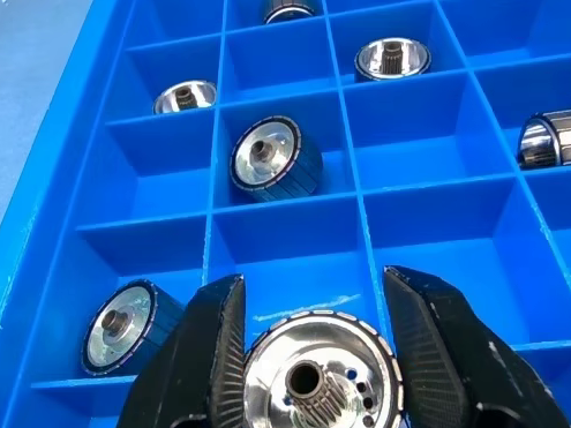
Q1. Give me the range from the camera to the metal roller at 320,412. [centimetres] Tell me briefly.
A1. Roughly 9.4cm.

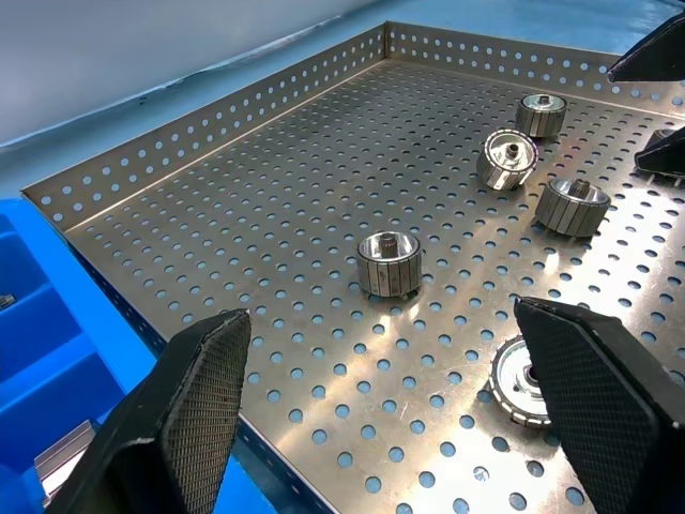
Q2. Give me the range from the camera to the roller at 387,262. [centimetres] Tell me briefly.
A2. Roughly 22.5cm.

